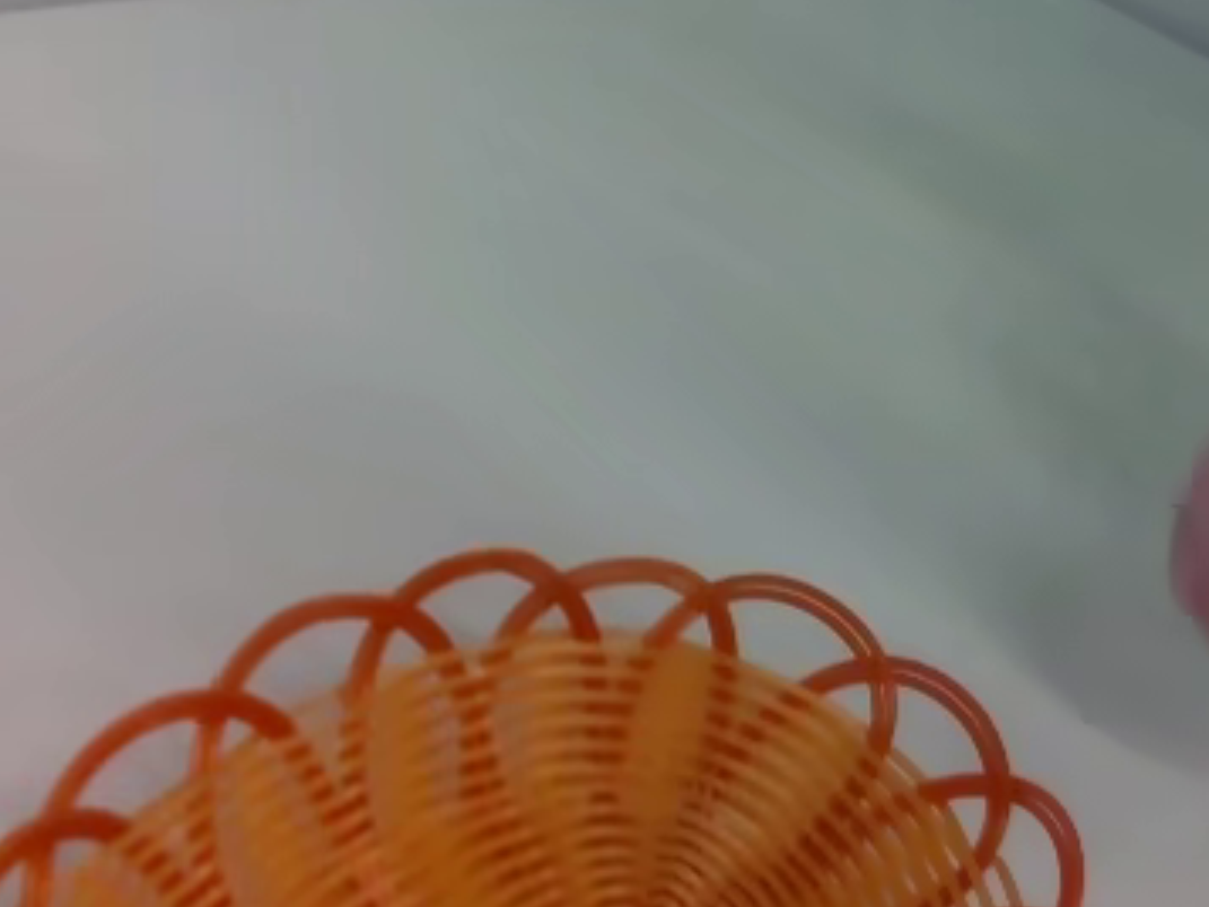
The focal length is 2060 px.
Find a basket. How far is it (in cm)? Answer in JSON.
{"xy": [570, 827], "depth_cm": 35.3}
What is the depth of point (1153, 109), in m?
0.811
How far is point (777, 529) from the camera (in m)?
0.465
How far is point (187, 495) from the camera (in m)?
0.403
